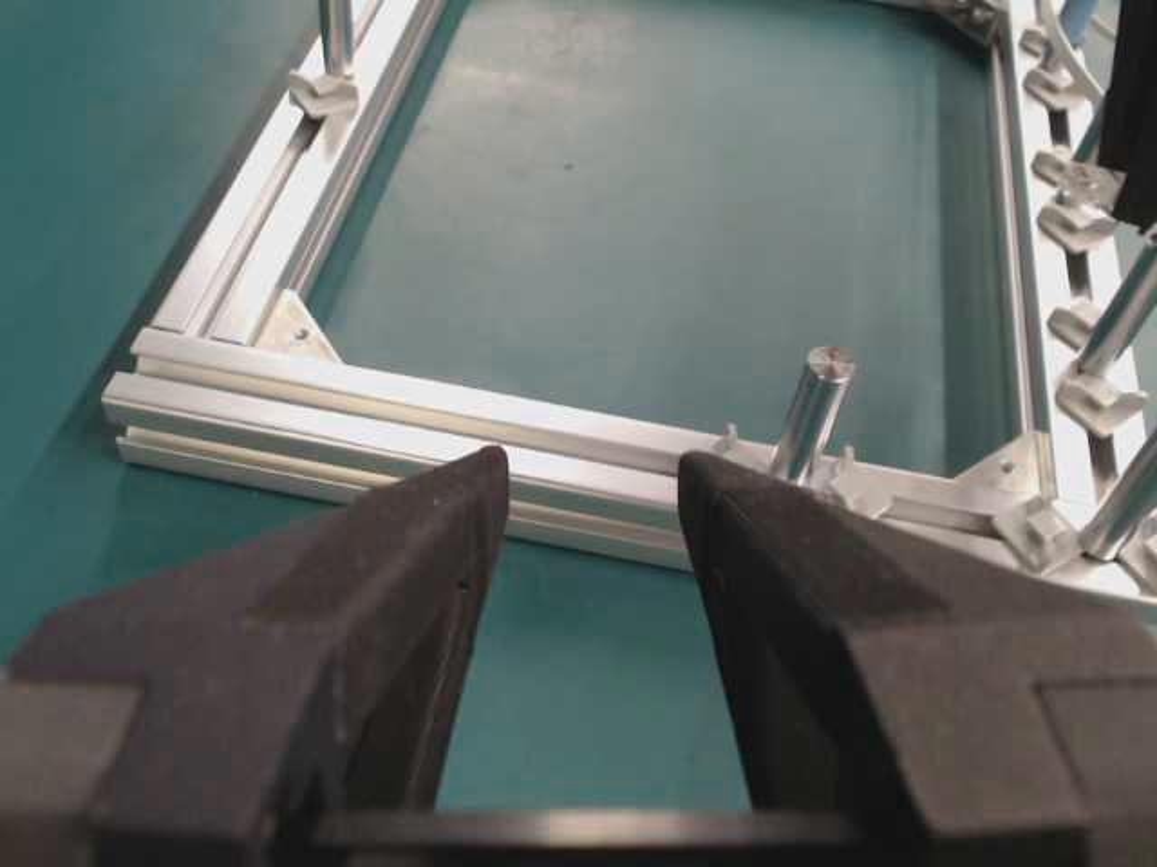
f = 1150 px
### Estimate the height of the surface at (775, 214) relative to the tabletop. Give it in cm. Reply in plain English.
It's 0.0cm up.

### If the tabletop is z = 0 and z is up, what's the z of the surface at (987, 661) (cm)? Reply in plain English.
Its height is 23.9cm.

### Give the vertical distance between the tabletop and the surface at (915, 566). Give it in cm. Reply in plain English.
Its height is 23.0cm.

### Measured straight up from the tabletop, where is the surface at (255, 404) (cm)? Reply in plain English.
It's 2.4cm up.

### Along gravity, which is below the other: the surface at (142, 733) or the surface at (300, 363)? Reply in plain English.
The surface at (300, 363) is lower.

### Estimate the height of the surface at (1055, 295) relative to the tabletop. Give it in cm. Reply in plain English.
It's 2.2cm up.

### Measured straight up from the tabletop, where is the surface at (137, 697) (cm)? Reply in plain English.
Its height is 23.6cm.

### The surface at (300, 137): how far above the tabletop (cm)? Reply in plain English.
Its height is 2.3cm.

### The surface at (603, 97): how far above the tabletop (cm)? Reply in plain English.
Its height is 0.0cm.

